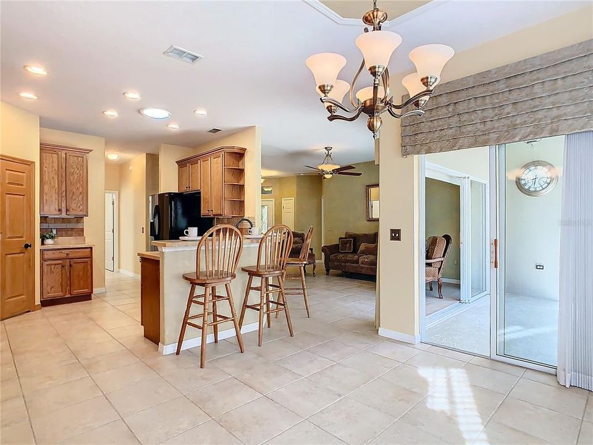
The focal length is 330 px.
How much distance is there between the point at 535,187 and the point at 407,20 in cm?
170

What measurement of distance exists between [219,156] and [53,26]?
3.00 meters

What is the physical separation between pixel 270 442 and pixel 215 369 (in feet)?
3.40

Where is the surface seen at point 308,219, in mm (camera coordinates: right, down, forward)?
(370, -104, 10242)

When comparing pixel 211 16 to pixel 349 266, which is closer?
pixel 211 16

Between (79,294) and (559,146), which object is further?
(79,294)

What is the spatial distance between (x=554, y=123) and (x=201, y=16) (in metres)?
2.67

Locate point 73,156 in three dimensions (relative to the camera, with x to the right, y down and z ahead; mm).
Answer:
(-3530, -1040, 5266)

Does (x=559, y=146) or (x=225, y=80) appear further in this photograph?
(x=225, y=80)

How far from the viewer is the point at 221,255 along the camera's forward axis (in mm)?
3268

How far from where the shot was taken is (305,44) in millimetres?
2791

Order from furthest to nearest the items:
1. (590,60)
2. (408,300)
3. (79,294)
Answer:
(79,294) → (408,300) → (590,60)

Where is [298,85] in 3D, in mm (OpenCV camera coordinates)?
(17, -1490, 3627)

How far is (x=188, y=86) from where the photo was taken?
3654 mm

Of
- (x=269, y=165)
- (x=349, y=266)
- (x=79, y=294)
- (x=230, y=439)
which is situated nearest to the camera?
(x=230, y=439)

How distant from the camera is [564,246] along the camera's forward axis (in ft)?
8.09

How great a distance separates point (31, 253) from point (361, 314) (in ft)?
15.0

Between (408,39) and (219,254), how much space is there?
7.99 feet

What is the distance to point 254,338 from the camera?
3467mm

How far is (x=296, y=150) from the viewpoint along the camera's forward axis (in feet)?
23.2

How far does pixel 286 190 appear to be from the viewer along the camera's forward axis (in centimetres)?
1067

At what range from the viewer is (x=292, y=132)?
18.5 feet

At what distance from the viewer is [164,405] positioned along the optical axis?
2156 millimetres
